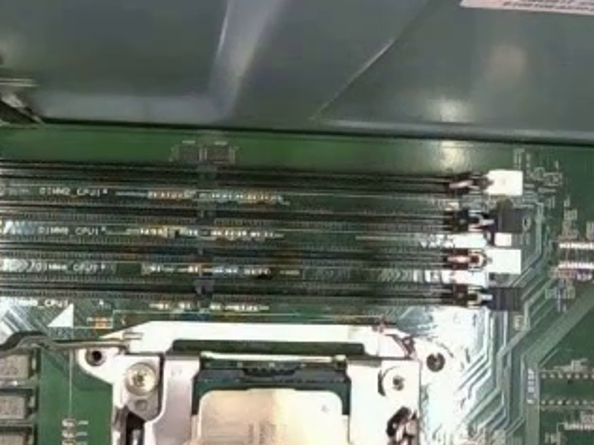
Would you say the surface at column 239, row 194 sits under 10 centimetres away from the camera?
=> nope
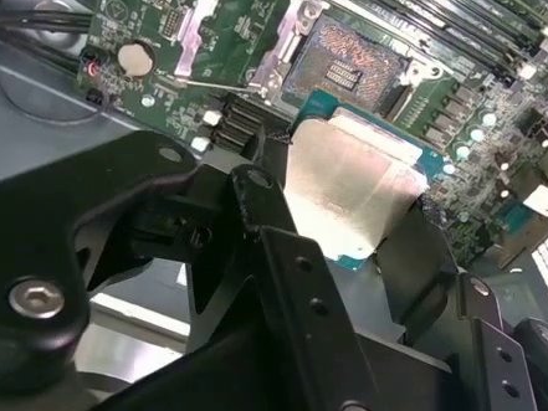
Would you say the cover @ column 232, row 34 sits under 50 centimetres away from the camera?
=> yep
